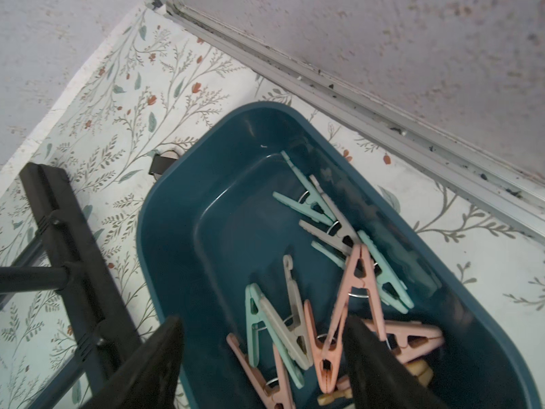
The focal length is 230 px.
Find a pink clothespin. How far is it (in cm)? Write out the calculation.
Position in the image: (408, 351)
Opposite edges: (396, 341), (439, 329)
Apparent size = √((439 - 396)² + (341 - 329)²) = 45 px
Real size ≈ 2.8 cm
Depth = focal length × real size / apparent size = 230 × 2.8 / 45 = 14.3 cm
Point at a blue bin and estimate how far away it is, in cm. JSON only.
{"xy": [217, 233], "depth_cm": 23.3}
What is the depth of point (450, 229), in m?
0.172
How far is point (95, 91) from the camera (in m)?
0.376
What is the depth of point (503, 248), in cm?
16.0
